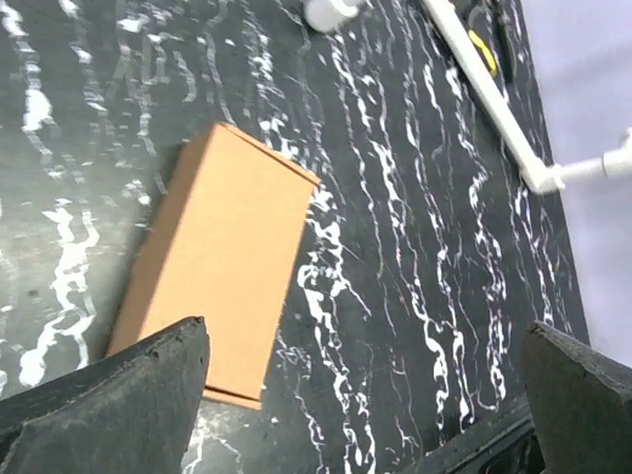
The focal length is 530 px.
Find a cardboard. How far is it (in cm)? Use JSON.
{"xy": [214, 263], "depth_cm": 35.0}
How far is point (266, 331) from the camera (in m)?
0.37
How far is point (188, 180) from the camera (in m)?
0.36
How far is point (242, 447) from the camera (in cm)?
40.1
